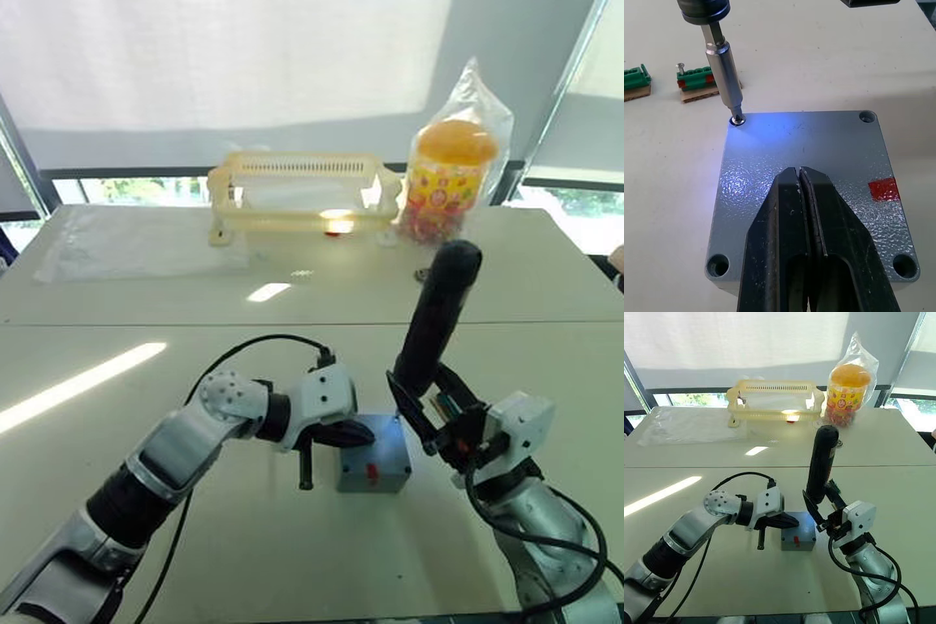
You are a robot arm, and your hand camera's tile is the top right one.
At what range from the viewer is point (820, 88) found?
21.7cm

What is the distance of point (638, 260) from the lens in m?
0.14

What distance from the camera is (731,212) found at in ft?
0.33

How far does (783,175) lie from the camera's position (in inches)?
3.64

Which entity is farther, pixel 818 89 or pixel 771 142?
pixel 818 89

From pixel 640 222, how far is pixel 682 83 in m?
0.11

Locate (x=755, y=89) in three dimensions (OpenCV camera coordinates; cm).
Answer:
(-2.0, -5.6, 21.7)

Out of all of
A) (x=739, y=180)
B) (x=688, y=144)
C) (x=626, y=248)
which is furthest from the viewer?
(x=688, y=144)

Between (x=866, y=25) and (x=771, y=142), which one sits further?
(x=866, y=25)

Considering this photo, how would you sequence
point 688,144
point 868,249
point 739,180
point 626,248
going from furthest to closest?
point 688,144, point 626,248, point 739,180, point 868,249

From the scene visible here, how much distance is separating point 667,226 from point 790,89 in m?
0.14

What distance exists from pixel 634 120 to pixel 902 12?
0.29 meters

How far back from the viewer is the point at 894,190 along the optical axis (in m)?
0.11

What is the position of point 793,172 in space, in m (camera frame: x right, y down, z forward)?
(0.005, 0.006, 0.096)

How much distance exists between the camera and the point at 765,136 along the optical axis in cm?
12.2

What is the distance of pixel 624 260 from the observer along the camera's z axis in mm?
140

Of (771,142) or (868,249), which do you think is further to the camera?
(771,142)

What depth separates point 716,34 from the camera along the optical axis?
0.290 feet

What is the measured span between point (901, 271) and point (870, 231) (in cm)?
1.7

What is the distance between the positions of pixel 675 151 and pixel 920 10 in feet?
0.98

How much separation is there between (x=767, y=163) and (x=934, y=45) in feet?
0.77

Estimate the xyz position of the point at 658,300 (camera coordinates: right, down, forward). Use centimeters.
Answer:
(-6.2, 7.4, 12.9)

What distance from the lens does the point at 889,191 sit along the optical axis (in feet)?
0.35
